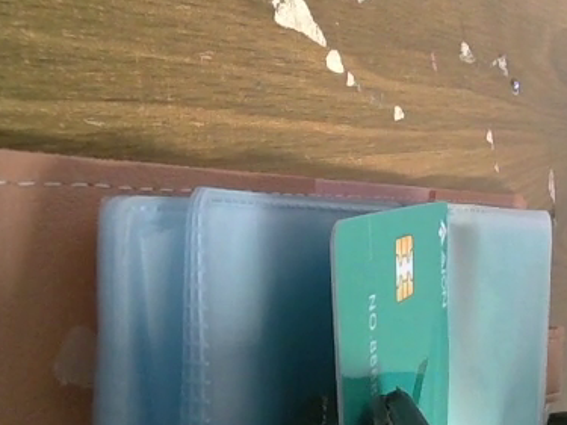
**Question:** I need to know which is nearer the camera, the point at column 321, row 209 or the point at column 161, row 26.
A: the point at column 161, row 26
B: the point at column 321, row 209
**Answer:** A

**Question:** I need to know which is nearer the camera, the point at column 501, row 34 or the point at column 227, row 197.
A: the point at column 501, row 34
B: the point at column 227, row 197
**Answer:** B

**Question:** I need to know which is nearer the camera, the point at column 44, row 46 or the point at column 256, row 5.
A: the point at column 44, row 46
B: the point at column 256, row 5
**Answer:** A

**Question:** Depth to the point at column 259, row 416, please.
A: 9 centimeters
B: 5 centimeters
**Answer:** A

